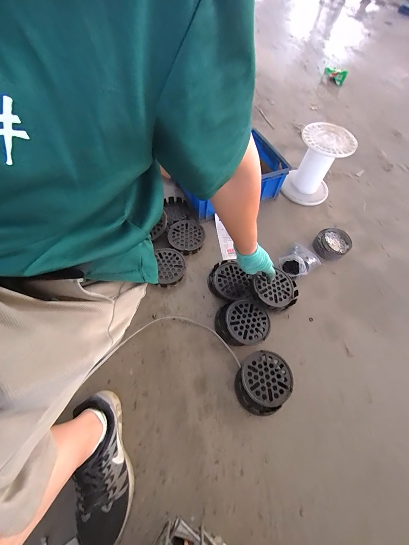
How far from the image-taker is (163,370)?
648 millimetres

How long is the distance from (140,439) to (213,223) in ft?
2.338

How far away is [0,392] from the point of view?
7.34 inches

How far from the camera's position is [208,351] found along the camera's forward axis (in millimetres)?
684

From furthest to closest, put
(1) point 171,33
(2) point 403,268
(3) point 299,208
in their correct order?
(3) point 299,208
(2) point 403,268
(1) point 171,33

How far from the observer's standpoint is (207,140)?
0.231 metres

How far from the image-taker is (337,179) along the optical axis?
107.6 centimetres

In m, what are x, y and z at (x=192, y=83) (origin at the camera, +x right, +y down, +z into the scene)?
(-0.009, -0.142, 0.176)

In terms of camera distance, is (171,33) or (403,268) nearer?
(171,33)

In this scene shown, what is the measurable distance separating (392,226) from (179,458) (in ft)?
3.575

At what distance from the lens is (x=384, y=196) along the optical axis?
1040 millimetres

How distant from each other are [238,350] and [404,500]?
48.8 centimetres

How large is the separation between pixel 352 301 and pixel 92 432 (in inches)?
31.96

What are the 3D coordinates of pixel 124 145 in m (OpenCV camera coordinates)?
(-0.065, -0.103, 0.191)

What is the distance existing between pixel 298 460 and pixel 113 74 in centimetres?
78.1

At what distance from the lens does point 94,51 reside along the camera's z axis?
136 mm

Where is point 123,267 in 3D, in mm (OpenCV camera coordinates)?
(-119, -7, 345)

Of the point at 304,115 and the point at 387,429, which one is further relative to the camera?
the point at 304,115

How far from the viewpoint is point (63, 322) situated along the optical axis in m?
0.260

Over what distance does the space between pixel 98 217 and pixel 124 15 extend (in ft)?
0.627

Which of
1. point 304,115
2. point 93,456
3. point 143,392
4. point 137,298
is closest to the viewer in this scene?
point 137,298

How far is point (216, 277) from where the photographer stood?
2.455 feet

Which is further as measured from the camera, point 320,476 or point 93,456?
point 320,476
